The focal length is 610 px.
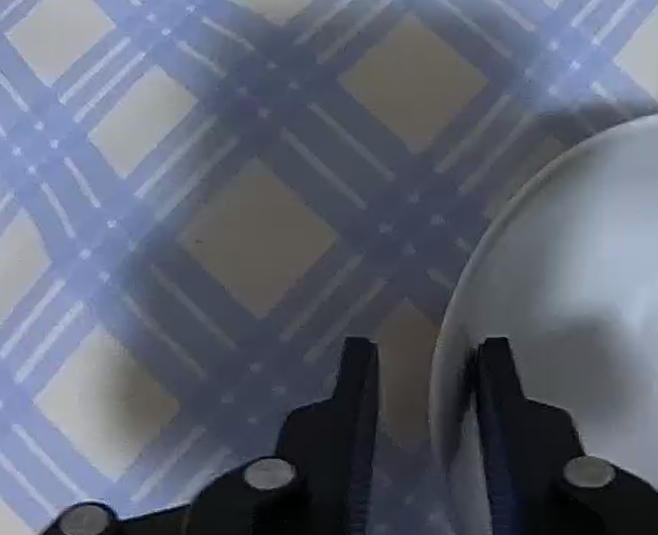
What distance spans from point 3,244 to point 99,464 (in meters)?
0.065

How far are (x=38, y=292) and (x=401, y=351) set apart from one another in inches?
3.79

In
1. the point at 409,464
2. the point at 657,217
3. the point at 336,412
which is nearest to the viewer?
the point at 336,412

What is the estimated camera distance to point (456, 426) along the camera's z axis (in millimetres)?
113

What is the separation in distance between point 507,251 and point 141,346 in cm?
9.1

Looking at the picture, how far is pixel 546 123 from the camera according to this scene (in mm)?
150

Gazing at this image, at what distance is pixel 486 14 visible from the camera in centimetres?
15.4

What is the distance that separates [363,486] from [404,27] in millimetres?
119

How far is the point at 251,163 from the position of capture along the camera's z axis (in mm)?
154

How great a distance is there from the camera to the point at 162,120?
0.158 meters

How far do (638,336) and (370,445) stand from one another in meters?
0.076

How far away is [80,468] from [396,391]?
0.277 feet

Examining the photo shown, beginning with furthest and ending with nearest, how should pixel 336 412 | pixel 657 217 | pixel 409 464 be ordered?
pixel 409 464 → pixel 657 217 → pixel 336 412

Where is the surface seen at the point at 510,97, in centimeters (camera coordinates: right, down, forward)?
(4.7, -4.4, 15.1)

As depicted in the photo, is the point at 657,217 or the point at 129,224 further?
the point at 129,224

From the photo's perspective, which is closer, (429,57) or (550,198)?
(550,198)

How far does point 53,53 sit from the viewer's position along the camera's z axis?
0.165 metres

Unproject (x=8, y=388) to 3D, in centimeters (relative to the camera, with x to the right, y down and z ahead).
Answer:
(-8.7, 3.4, 14.7)

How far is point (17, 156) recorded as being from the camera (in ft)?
0.528

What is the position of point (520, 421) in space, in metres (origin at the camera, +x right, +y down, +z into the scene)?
(0.029, 0.025, 0.091)

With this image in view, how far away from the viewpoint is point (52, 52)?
6.52 inches

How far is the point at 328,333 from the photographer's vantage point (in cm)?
14.8
